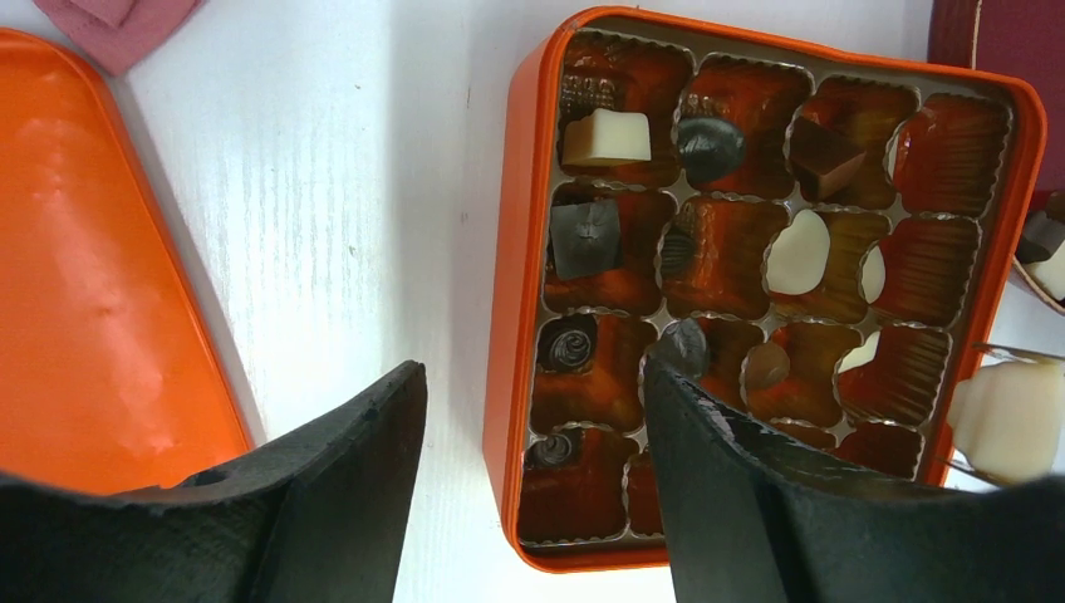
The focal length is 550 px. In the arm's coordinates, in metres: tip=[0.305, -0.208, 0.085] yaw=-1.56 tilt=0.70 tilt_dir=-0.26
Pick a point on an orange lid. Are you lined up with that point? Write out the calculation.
Orange lid: at (88, 251)
Going straight down, the gripper lands at: (519, 350)
Error right in the image ≈ -0.137 m
Error up in the image ≈ 0.030 m
Image right, in the arm's axes = (cos(yaw), sin(yaw)) = (cos(-1.56), sin(-1.56)) = (0.011, -1.000)
Image up, in the arm's axes = (-sin(yaw), cos(yaw)) = (1.000, 0.011)
Move = error right × image right + error up × image up = -0.137 × (0.011, -1.000) + 0.030 × (1.000, 0.011) = (0.028, 0.137) m
New position = tip + move = (0.305, -0.208) + (0.028, 0.137) = (0.333, -0.071) m
Length of the move = √(0.028² + 0.137²) = 0.140 m
Lined up (within 0.02 m)? 0.140 ≥ 0.02, so no
